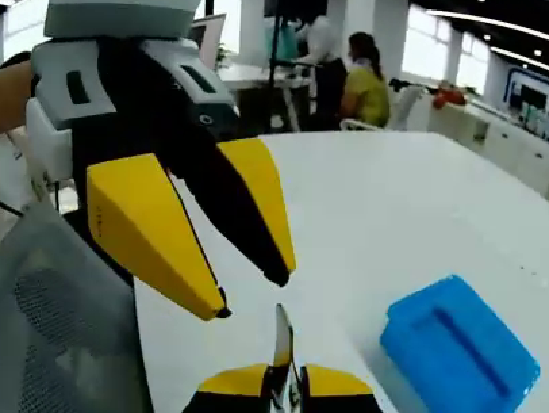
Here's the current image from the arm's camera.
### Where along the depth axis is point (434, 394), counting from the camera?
Estimated at 0.191 m.

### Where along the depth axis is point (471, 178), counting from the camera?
Estimated at 0.696 m.

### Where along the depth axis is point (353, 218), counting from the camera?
Estimated at 0.472 m.

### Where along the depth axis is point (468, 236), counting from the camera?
Estimated at 0.448 m.

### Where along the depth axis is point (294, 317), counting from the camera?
Estimated at 0.299 m.

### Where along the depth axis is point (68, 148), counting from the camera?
Estimated at 0.067 m.

